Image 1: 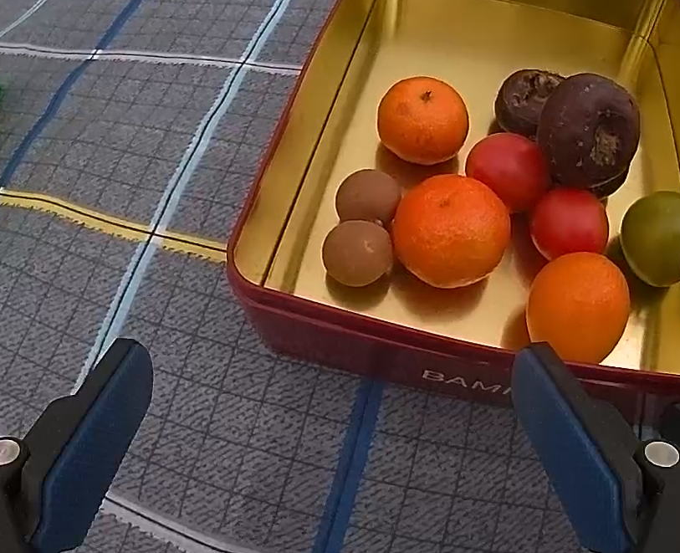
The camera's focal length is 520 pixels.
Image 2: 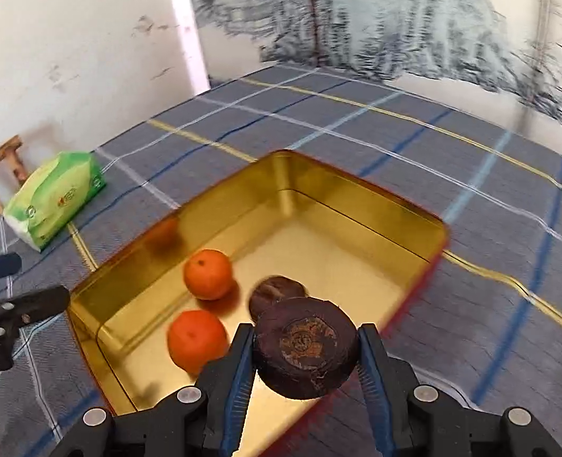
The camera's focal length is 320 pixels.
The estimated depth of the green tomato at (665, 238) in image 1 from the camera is 16.4 cm.
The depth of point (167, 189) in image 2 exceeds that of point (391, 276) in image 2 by 12.7 cm.
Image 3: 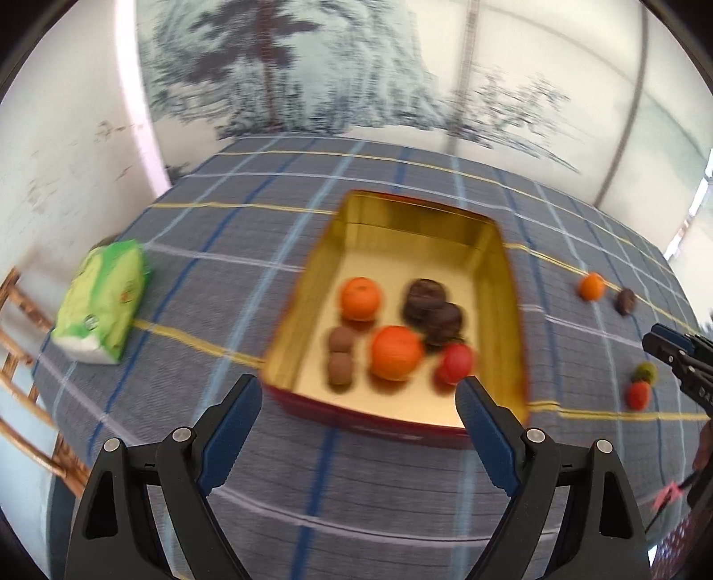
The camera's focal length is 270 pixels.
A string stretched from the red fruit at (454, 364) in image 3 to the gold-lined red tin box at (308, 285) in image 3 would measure 13.0 cm.
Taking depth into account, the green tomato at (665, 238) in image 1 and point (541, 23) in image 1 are 16.5 cm apart.
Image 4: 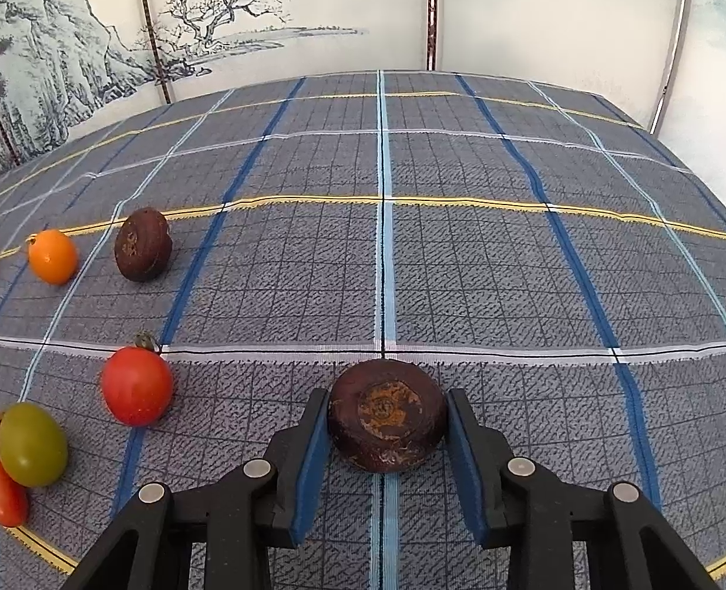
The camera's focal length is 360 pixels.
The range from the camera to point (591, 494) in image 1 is 7.3 cm.
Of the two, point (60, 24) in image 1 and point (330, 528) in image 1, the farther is point (60, 24) in image 1.
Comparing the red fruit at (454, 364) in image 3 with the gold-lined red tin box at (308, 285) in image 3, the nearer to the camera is the red fruit.
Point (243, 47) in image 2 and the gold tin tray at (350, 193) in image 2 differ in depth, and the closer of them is the gold tin tray at (350, 193) in image 2.
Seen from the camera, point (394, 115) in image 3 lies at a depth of 58.0 cm.
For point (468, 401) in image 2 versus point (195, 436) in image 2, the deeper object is point (468, 401) in image 2.
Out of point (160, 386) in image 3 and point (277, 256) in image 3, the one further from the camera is point (277, 256) in image 3.
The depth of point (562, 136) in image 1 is 16.2 cm.
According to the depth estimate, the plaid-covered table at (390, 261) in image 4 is 17.7 cm from the camera.
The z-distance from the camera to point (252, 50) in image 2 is 83.3 cm.
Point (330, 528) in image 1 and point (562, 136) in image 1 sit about 15.4 cm from each other.
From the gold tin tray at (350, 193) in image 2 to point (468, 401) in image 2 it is 18.7 cm.
